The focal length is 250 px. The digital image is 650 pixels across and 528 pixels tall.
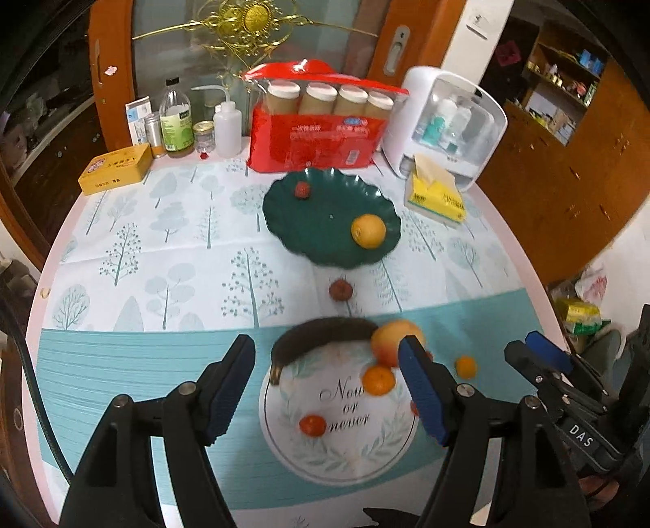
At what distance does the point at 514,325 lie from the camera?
1.276 feet

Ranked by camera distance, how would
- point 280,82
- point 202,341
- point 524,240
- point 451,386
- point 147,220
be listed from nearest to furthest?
point 451,386
point 202,341
point 280,82
point 147,220
point 524,240

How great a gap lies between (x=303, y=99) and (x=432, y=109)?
35.2cm

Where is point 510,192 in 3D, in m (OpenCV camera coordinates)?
(1.531, -0.680, 1.544)

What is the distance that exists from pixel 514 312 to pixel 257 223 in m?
0.53

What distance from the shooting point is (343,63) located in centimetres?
47.3

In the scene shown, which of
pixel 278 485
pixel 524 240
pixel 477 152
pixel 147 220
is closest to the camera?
pixel 278 485

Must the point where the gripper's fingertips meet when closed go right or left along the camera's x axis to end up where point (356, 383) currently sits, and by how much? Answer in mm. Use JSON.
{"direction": "right", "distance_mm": 41}

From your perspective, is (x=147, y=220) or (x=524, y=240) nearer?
(x=147, y=220)

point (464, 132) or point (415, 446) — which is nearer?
point (415, 446)

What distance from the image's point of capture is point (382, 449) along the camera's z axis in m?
0.25

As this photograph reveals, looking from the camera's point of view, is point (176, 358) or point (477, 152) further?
point (477, 152)

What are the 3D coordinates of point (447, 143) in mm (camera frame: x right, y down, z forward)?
(286, -306, 470)

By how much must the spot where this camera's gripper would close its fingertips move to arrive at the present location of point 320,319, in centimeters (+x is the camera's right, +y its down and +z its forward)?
(-0.3, 1.8, 16.7)

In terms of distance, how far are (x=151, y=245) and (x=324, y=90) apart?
15.34 inches

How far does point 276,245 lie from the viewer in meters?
0.38

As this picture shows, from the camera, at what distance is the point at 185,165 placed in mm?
454

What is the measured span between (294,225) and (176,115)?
366 mm

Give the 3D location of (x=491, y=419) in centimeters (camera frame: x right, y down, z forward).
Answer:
(5.8, 4.9, 6.1)

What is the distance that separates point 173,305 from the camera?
29.4 cm

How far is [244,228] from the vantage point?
38.7cm

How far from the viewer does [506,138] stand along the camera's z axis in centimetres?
142.4

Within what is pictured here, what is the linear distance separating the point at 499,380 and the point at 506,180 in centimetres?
198.4

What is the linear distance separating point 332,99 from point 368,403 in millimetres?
477

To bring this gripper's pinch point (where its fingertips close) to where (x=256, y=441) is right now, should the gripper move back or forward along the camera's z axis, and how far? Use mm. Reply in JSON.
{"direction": "forward", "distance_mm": 99}

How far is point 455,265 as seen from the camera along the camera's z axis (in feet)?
1.43

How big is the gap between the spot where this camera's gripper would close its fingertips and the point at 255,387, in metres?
0.18
